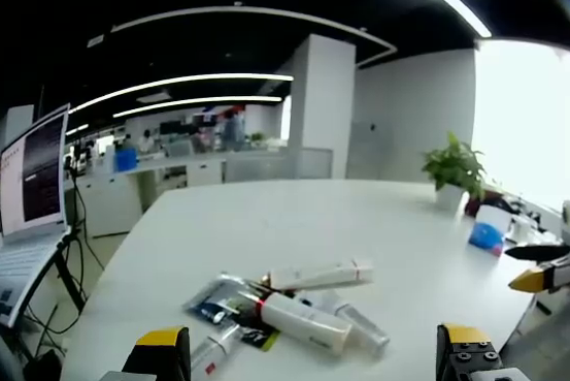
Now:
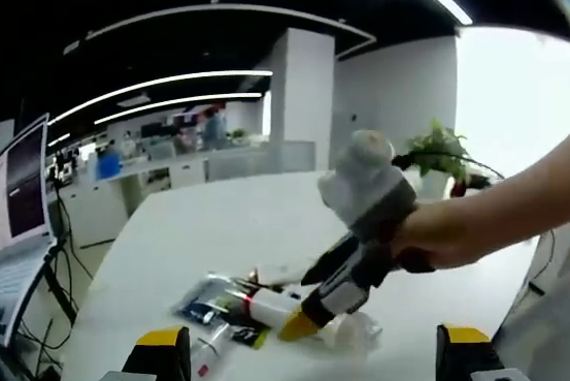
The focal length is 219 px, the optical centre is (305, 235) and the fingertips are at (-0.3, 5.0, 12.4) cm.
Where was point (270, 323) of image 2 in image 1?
[280, 327]
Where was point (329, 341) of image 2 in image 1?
[337, 347]
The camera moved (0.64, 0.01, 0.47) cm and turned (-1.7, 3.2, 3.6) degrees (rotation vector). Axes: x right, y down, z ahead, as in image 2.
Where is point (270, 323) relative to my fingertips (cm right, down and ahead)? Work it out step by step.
Same point in image 1: (280, 327)
Lens distortion: small
With the camera's turn undone = (280, 327) rotated by (1.7, -3.2, -3.6) degrees = (274, 322)
Shift in x = 274 - 270 = 4 px, too small to triangulate
Estimated depth ≈ 26.5 cm
Right of the camera ≈ -4.6 cm
Down from the camera ≈ 11.4 cm
Offset = (right, down, depth) - fingertips = (-4.6, 11.4, 26.5) - (-0.3, 5.0, 12.4) = (-4.3, 6.4, 14.1) cm
Between the fingers? no
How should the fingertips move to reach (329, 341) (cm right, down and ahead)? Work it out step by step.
Same point in image 1: (337, 347)
Lens distortion: too large to triangulate
Estimated depth ≈ 24.5 cm
Right of the camera ≈ 2.9 cm
Down from the camera ≈ 12.9 cm
Offset = (right, down, depth) - fingertips = (2.9, 12.9, 24.5) - (-0.3, 5.0, 12.4) = (3.2, 7.9, 12.1) cm
Between the fingers? no
